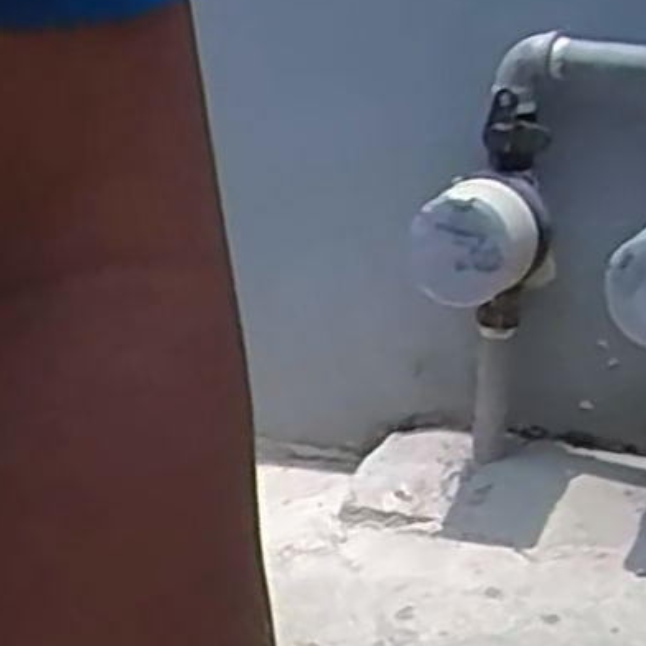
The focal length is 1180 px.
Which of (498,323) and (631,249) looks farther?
(498,323)

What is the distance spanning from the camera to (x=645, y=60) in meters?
0.99

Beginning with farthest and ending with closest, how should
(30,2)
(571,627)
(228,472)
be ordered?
(571,627), (228,472), (30,2)

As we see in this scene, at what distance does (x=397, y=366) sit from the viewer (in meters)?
1.10

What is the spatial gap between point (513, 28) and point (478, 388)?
0.30 m

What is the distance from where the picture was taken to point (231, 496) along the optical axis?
206mm

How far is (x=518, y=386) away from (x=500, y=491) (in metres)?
0.15

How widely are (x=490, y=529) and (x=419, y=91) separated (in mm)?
407

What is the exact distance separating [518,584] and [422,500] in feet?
0.46

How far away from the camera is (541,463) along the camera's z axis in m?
1.02

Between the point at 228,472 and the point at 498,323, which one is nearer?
the point at 228,472

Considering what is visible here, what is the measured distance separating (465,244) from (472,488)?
9.62 inches

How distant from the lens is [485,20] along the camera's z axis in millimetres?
1065

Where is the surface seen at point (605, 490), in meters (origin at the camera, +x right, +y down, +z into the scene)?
(0.234, 0.139, 0.977)

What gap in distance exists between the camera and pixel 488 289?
894 mm

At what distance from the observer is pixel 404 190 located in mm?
1087

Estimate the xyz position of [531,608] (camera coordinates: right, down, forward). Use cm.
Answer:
(15.3, 21.0, 85.8)

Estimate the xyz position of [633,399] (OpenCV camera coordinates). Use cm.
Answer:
(24.8, 6.2, 94.9)

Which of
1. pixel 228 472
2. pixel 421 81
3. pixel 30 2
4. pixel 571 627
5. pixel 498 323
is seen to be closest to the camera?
pixel 30 2

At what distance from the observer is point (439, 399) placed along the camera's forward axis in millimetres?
1069

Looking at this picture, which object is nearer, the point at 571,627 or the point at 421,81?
the point at 571,627

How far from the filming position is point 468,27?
107.7cm

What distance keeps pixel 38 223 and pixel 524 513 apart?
836 millimetres
